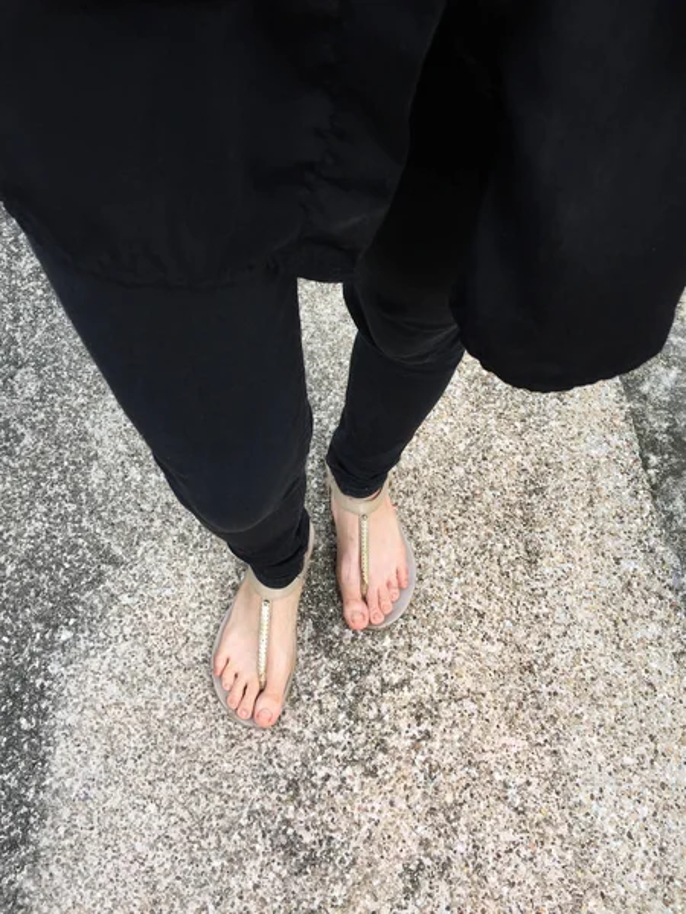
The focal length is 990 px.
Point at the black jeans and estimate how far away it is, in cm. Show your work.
Position in the image: (258, 378)
Opposite edges: (133, 424), (450, 317)
Size in the image = sqrt((450 - 133)**2 + (424 - 317)**2) = 335 px
True size ~ 25.2 cm
Depth = focal length * true size / size in the image = 990 * 25.2 / 335 = 74.5 cm
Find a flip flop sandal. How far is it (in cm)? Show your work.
Position in the image: (262, 632)
Opposite edges: (230, 715), (310, 523)
Size in the image = sqrt((310 - 230)**2 + (715 - 523)**2) = 208 px
True size ~ 22.5 cm
Depth = focal length * true size / size in the image = 990 * 22.5 / 208 = 107.1 cm
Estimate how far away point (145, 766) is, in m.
1.04
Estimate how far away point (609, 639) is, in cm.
112.9
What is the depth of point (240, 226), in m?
0.62
